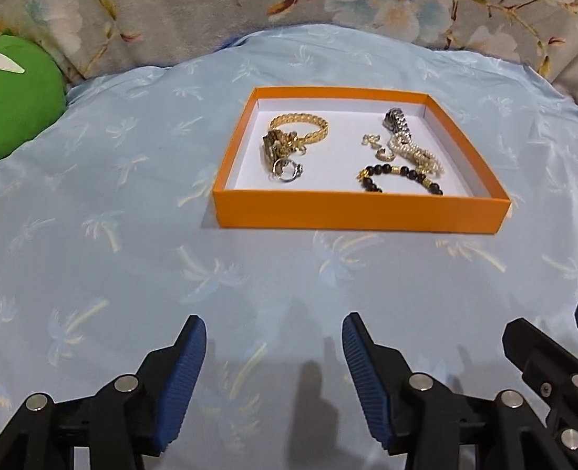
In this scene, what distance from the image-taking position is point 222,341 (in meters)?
0.16

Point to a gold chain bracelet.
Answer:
(299,128)

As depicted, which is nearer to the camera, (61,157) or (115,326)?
(115,326)

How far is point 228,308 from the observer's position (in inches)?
6.72

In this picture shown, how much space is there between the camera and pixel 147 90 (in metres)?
0.40

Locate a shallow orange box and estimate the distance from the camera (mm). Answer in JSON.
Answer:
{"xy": [359, 209], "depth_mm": 201}

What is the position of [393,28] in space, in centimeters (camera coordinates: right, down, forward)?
(18.1, -34.6, 44.5)

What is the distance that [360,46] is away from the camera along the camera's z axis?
42.2 centimetres

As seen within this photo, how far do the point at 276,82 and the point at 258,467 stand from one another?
0.42 m

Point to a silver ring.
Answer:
[288,171]

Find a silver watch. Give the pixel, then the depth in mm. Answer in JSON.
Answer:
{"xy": [397, 124], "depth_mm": 309}

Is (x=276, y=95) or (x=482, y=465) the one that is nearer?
(x=482, y=465)

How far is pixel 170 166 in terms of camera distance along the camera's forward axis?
0.916 feet

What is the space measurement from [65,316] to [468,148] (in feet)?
1.10

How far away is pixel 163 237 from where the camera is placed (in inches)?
8.35

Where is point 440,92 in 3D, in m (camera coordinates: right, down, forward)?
(0.209, -0.194, 0.377)

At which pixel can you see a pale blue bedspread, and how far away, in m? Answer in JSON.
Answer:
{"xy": [72, 262], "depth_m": 0.194}

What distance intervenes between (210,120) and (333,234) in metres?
0.22

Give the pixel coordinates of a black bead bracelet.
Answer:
[402, 171]

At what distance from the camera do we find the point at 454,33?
44.1 cm

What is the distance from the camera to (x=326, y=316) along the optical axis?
0.17 meters

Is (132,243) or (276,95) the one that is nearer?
(132,243)

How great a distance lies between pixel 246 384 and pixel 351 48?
0.46 m
